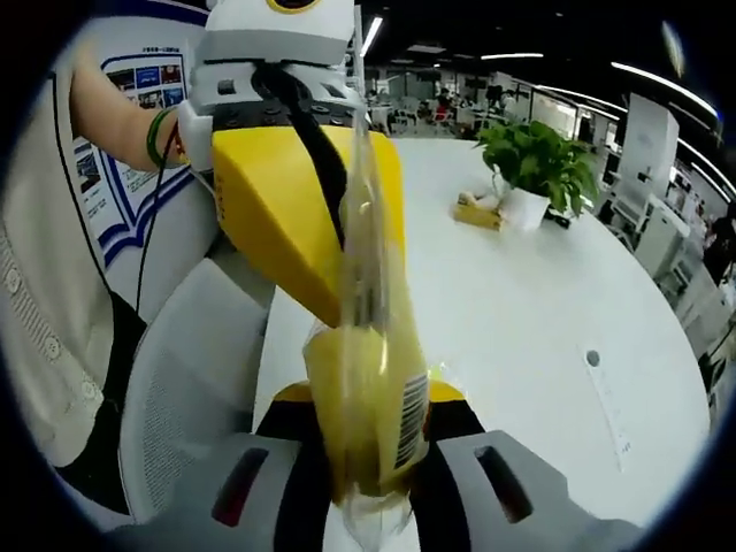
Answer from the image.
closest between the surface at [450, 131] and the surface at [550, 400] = the surface at [550, 400]
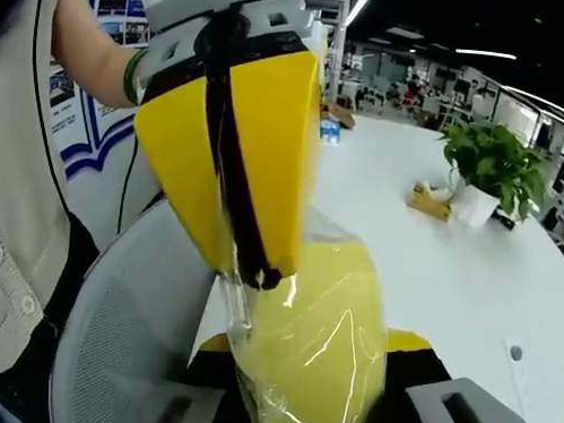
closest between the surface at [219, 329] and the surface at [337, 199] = the surface at [219, 329]
